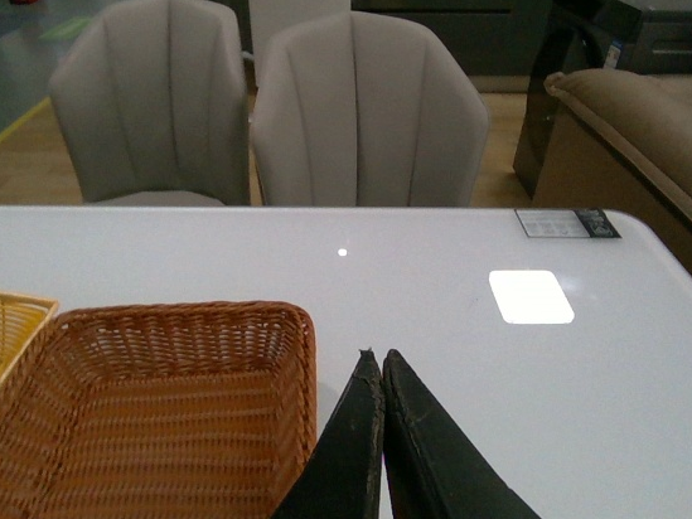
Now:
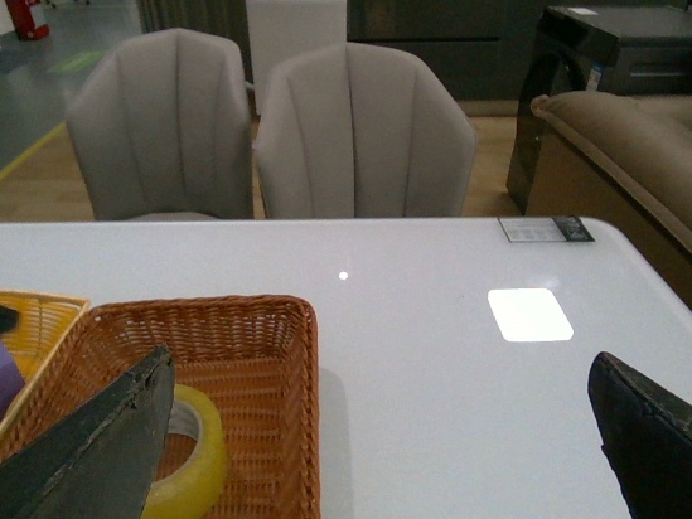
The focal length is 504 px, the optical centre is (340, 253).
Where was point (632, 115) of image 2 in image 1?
[655, 96]
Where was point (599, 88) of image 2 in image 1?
[618, 66]
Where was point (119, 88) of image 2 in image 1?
[105, 57]
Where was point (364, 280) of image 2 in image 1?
[367, 276]
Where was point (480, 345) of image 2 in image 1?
[496, 356]
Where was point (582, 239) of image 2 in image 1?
[607, 236]
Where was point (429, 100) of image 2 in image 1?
[440, 76]
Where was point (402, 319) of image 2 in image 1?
[409, 324]
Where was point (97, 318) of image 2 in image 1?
[65, 325]
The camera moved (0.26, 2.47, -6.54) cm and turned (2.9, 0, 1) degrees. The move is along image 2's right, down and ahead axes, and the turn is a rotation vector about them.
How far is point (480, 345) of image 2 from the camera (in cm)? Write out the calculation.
Same point in image 1: (496, 356)
Lens distortion: small
Corrected for the turn = (496, 356) rotated by (-2.9, 0, -1) degrees = (500, 380)
Shift in y = 380 − 345 = 35 px
Pixels from centre = 380 − 253 = 127 px
Depth = (focal length × move down − pixels from centre × move ahead) ÷ shift = (504 × 2.47 − 127 × (-6.54)) ÷ 35 = (1244.88 − (-830.58)) ÷ 35 = 2075.46 ÷ 35 = 59.3 cm
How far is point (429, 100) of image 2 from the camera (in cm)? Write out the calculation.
Same point in image 1: (440, 76)
Lens distortion: small
Corrected for the turn = (440, 76) rotated by (-2.9, 0, -1) degrees = (436, 103)
Shift in x = 436 − 429 = 7 px, too small to triangulate
Estimated depth ≈ 99.3 cm
